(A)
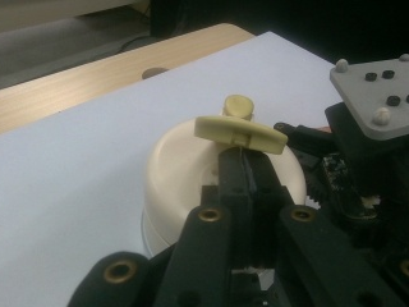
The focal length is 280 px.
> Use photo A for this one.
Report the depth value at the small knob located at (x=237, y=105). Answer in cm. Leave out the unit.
16.6
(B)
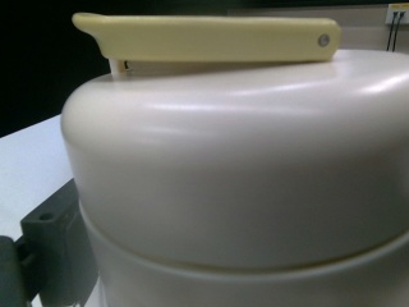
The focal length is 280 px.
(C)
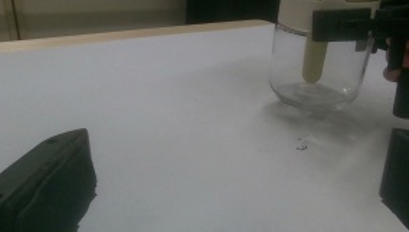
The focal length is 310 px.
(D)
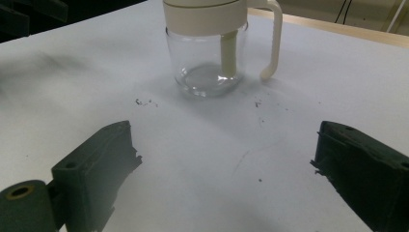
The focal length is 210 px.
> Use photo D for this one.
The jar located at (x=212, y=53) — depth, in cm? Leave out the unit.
20.0
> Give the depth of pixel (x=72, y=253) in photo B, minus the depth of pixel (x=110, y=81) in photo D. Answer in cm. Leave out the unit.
-20.9
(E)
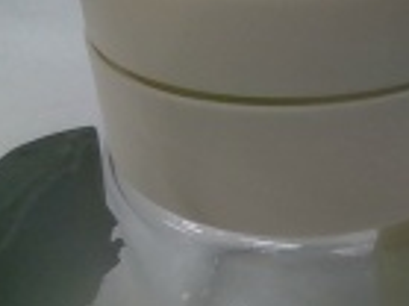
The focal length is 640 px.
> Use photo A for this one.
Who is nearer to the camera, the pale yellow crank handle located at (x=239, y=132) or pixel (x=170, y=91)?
pale yellow crank handle located at (x=239, y=132)
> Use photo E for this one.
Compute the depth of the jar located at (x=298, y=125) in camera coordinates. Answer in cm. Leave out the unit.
8.9
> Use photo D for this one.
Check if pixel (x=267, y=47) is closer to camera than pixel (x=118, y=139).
no
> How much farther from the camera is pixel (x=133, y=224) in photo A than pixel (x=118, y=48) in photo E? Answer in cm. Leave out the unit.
13.3
